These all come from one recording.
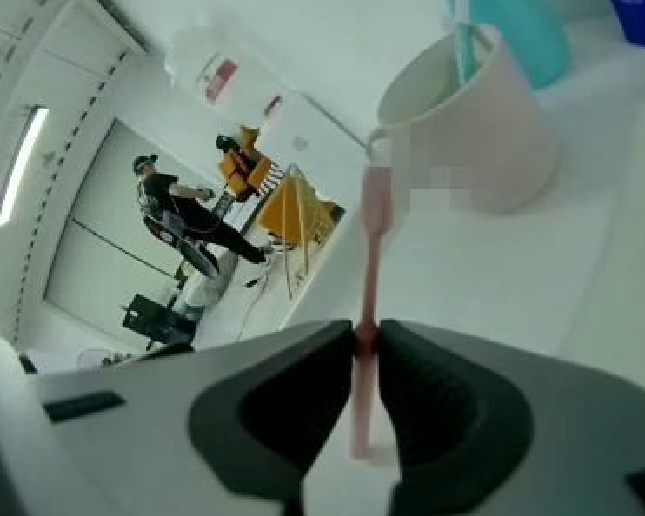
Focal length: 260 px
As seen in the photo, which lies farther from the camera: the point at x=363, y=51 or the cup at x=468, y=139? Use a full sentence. Of the point at x=363, y=51 and the cup at x=468, y=139, the one farther from the camera is the point at x=363, y=51.
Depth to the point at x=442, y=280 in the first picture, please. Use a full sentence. Relative to the camera, the point at x=442, y=280 in the first picture sits at a depth of 16.7 cm.
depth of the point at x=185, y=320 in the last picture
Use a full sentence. The camera depth at the point at x=185, y=320 in the last picture is 389.2 cm.
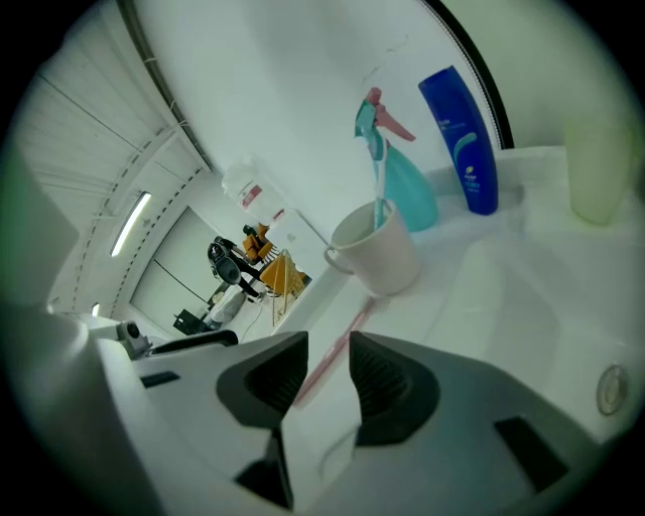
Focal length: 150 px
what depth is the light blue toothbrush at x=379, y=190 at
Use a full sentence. The camera's distance to the light blue toothbrush at x=379, y=190 comes out to 16.4 cm.
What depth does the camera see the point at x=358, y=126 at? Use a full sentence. From the viewpoint of this photo, the point at x=358, y=126 is 16.9 cm away.
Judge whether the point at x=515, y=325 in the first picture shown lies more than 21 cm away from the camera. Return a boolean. false
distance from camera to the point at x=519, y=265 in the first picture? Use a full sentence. As far as I can tell, the point at x=519, y=265 in the first picture is 12.7 cm from the camera.
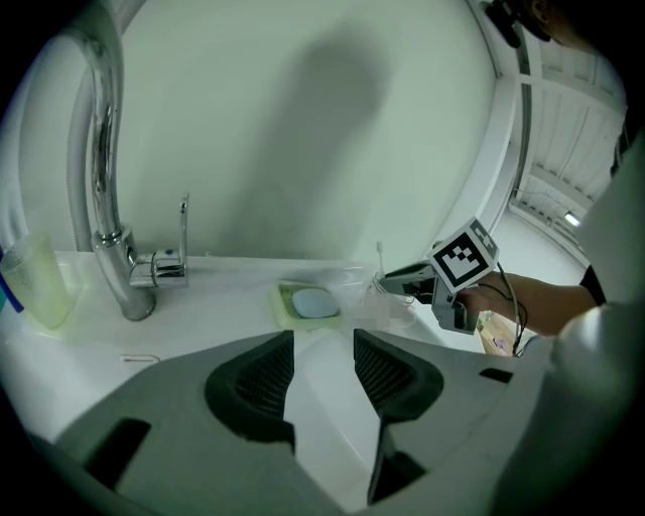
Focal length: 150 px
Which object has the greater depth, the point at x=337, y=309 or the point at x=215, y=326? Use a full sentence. Checking the point at x=337, y=309 against the point at x=215, y=326, the farther from the camera turns out to be the point at x=337, y=309.
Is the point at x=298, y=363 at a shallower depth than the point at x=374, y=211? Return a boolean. true
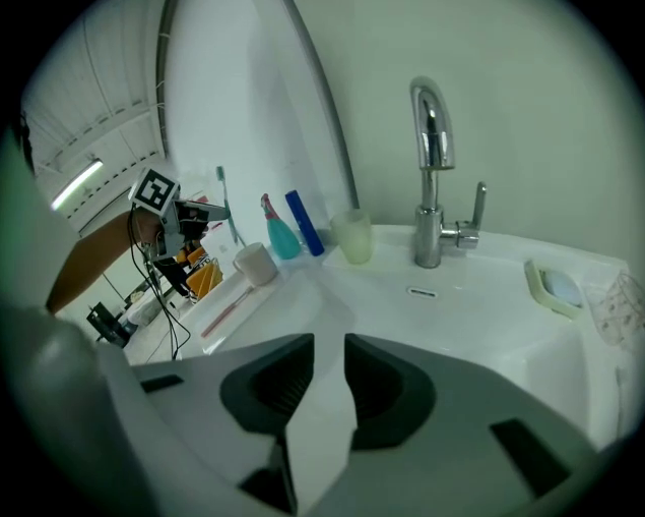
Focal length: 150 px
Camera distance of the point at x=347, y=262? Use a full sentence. The camera is separated from the point at x=347, y=262 by 33.8 cm.
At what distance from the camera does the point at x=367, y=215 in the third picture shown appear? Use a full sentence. The range from the camera to the point at x=367, y=215 in the third picture shown is 47.7 cm.
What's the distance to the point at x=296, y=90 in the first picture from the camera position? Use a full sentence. From where the picture was taken, the point at x=296, y=90 in the first picture is about 90.3 cm away.
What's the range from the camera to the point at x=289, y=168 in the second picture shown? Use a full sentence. Looking through the camera, the point at x=289, y=168 in the second picture shown is about 62.8 cm away.
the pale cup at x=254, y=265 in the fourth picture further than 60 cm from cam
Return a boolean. false
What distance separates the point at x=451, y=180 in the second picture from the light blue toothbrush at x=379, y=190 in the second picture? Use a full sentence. Between the point at x=451, y=180 in the second picture and the light blue toothbrush at x=379, y=190 in the second picture, the distance is 15.3 cm.
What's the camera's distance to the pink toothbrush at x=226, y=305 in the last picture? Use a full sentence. The pink toothbrush at x=226, y=305 in the last picture has a depth from the camera of 37.0 cm.
